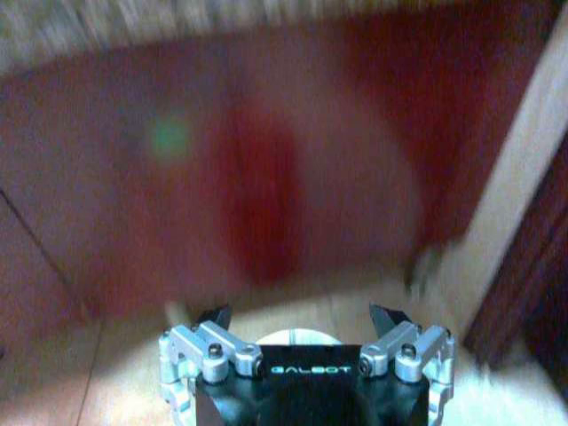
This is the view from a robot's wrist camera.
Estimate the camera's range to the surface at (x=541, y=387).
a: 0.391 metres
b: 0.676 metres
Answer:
b: 0.676 metres
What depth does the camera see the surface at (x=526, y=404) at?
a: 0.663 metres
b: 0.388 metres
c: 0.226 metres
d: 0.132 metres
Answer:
a: 0.663 metres
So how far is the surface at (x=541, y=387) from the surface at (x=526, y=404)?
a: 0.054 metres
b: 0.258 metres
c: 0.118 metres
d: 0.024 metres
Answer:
a: 0.054 metres
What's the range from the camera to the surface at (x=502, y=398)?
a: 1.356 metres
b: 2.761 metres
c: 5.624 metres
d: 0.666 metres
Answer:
d: 0.666 metres
